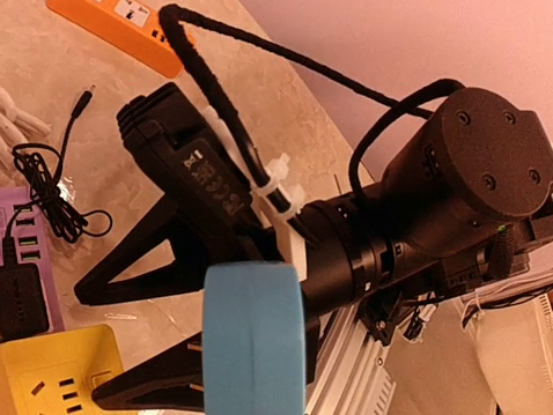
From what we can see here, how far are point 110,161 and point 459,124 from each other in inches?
10.64

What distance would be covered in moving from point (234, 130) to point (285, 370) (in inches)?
3.34

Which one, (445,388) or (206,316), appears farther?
(445,388)

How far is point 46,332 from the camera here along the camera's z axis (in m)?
0.166

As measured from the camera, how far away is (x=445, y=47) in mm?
558

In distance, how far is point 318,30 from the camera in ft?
2.073

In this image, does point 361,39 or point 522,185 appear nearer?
point 522,185

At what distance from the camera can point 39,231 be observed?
8.84 inches

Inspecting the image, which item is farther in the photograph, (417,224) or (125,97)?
(125,97)

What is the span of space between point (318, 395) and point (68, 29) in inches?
17.35

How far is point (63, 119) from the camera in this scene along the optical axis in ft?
0.975

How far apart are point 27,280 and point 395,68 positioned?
598 millimetres

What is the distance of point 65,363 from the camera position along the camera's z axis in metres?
0.155

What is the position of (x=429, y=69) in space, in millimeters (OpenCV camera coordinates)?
(241, -216, 587)

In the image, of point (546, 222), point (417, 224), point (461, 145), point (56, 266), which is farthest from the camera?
point (56, 266)

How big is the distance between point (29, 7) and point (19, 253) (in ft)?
0.820

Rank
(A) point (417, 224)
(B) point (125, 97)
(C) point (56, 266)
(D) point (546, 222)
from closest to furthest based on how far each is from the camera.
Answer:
1. (A) point (417, 224)
2. (D) point (546, 222)
3. (C) point (56, 266)
4. (B) point (125, 97)

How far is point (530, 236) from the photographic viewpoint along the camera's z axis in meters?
0.214

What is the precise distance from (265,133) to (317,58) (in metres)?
0.251

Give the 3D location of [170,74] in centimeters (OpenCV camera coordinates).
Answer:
(-10.8, -13.9, 40.1)

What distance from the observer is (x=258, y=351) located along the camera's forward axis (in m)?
0.059

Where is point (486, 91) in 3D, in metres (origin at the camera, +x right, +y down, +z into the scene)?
(0.089, -0.049, 0.154)

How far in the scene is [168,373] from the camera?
5.79 inches
